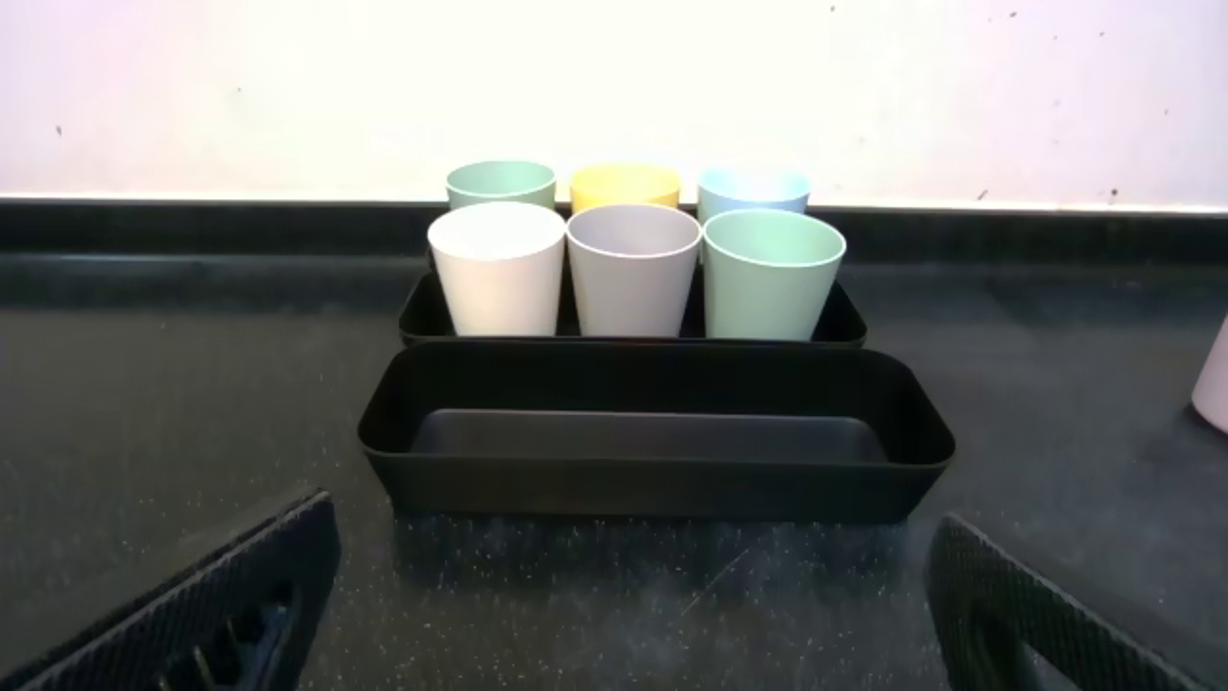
length of the black plastic tray located at (697, 430) = 0.261 m
the yellow cup depth estimate = 0.440 m
the black plastic tray located at (697, 430) camera range = 0.334 m
